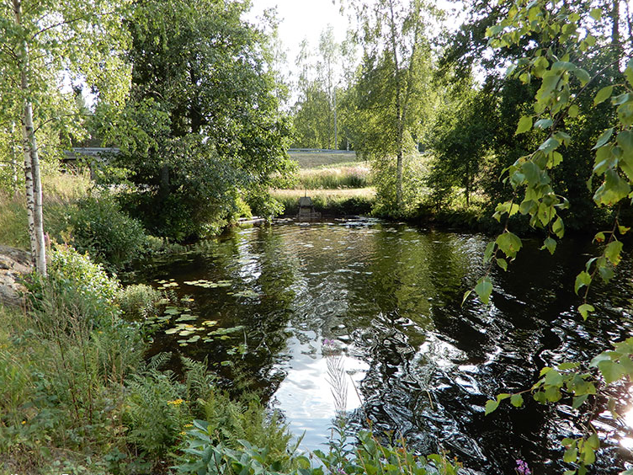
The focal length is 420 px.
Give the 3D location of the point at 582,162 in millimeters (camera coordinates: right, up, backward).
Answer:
(9917, 2810, -15646)

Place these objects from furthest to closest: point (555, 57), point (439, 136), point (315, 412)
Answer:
1. point (439, 136)
2. point (315, 412)
3. point (555, 57)

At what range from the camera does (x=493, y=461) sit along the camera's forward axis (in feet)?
13.5

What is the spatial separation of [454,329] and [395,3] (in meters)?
20.8

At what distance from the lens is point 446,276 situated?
11050 millimetres

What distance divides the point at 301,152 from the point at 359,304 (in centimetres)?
4208

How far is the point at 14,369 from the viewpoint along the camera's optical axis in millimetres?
3985

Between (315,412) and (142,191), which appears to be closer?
(315,412)

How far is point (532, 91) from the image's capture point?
15.3m

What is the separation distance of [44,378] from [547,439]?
205 inches

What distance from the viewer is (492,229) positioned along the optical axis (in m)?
17.5

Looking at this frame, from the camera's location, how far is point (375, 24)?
23032 mm

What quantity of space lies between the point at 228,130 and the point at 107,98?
8.51 metres

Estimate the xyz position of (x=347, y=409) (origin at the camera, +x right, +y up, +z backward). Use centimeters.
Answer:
(37, -209, -504)

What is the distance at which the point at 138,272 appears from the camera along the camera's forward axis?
36.9ft

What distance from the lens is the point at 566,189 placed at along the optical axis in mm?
16330

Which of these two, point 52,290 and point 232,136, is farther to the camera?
point 232,136

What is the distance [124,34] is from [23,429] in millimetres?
6566

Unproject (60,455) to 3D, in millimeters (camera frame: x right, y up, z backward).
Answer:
(-2013, -1710, -3242)

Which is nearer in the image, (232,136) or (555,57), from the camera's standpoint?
(555,57)

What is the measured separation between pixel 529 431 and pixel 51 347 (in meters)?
5.32

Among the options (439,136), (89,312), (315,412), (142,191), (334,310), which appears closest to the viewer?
(315,412)

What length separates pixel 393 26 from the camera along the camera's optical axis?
74.0ft
